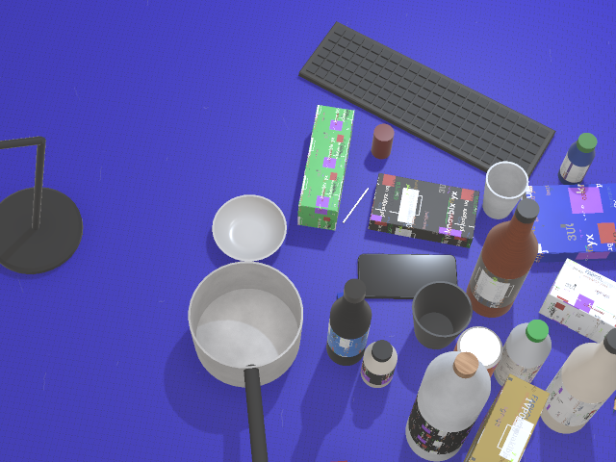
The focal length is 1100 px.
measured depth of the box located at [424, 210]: 1.8 m
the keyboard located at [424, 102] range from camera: 1.9 m
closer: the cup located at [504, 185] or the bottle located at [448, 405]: The bottle
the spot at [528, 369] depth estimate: 1.6 m
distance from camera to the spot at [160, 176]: 1.8 m
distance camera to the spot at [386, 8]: 2.0 m
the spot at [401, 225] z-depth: 1.8 m
